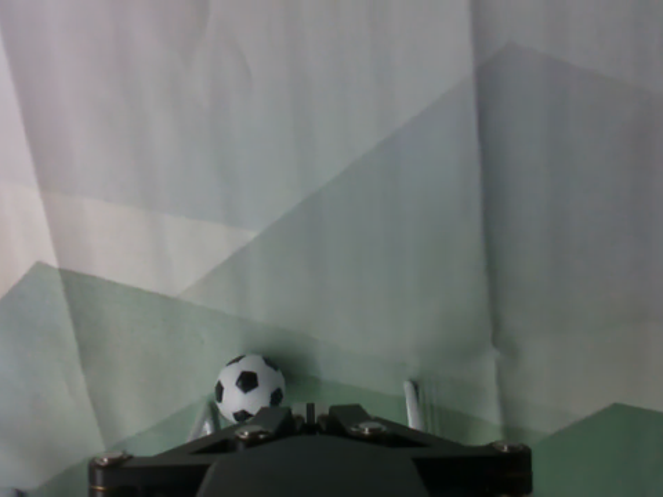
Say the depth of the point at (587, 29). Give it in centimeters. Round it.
29 centimeters

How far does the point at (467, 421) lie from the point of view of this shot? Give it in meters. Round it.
0.34 meters

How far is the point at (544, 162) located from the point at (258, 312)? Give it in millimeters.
160 millimeters

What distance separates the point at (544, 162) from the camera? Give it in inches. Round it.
12 inches

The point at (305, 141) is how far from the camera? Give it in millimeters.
301 millimeters

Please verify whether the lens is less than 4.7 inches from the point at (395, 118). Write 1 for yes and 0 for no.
0

